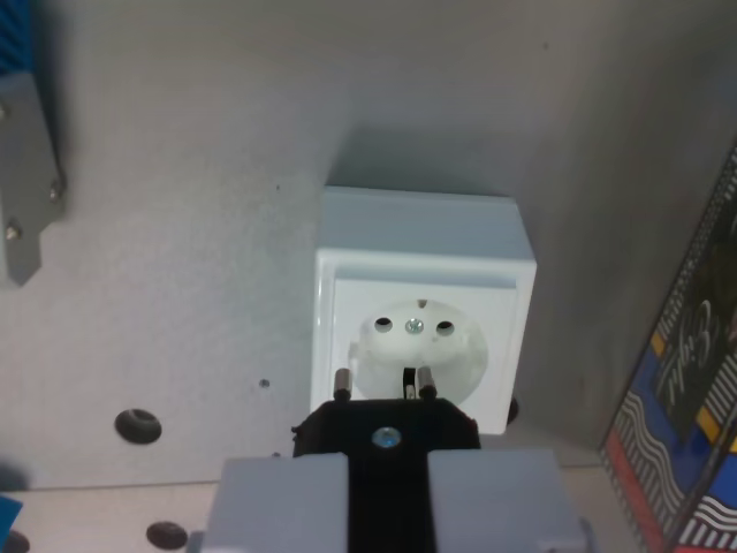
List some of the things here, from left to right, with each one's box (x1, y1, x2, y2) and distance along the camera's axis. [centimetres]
- gray metal bracket: [0, 74, 62, 288], 20.2 cm
- white power socket: [311, 188, 537, 433], 19.0 cm
- colorful patterned box: [601, 147, 737, 553], 22.5 cm

